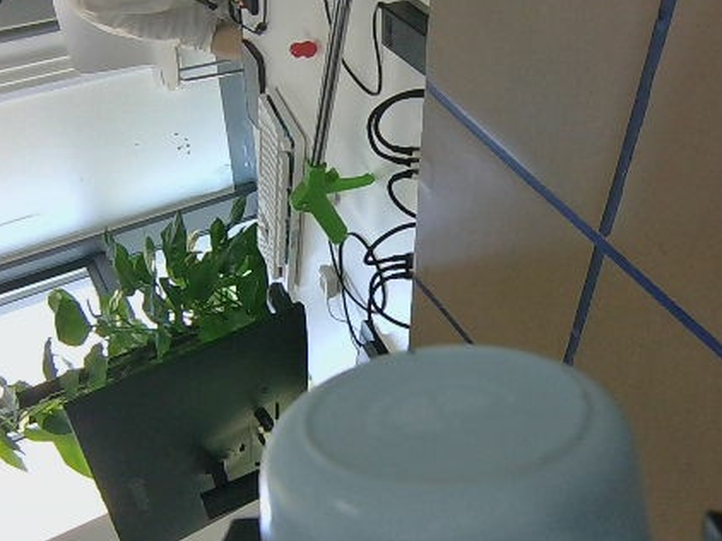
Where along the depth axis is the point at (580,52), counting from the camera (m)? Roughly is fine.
That's 0.51 metres.
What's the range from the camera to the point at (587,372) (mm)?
Approximately 631 millimetres.
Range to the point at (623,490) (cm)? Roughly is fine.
It's roughly 11 centimetres from the lens.
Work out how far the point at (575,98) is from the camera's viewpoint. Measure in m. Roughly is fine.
Roughly 0.53 metres from the viewpoint.
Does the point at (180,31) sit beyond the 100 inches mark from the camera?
no
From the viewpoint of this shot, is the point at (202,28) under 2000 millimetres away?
yes
